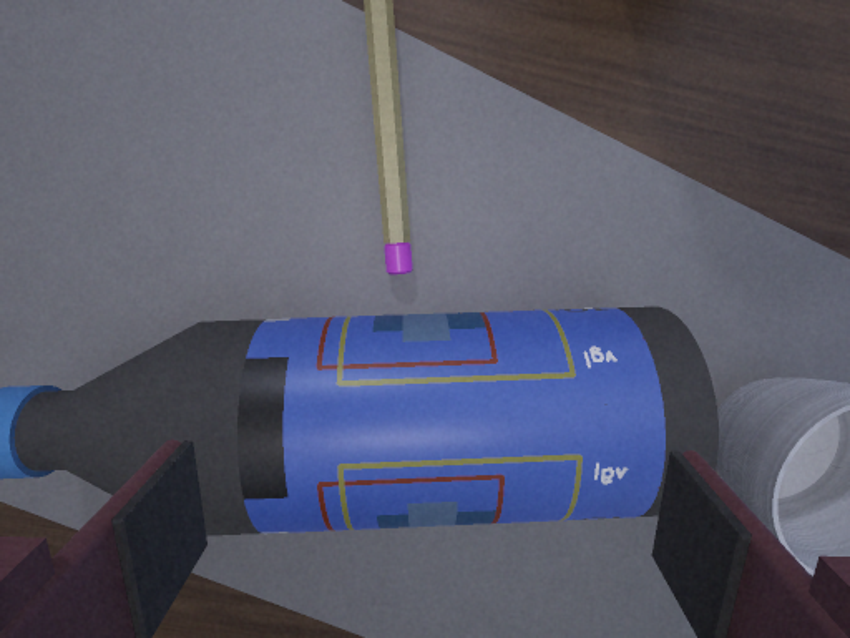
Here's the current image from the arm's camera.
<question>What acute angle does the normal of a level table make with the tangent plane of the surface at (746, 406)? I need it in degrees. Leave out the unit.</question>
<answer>13</answer>
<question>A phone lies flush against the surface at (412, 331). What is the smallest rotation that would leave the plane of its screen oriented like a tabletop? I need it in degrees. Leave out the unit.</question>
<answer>69</answer>
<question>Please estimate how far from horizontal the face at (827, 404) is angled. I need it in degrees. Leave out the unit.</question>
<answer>89</answer>
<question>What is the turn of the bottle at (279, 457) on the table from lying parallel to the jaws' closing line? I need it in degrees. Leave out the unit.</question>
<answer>2</answer>
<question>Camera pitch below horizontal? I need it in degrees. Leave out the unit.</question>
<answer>80</answer>
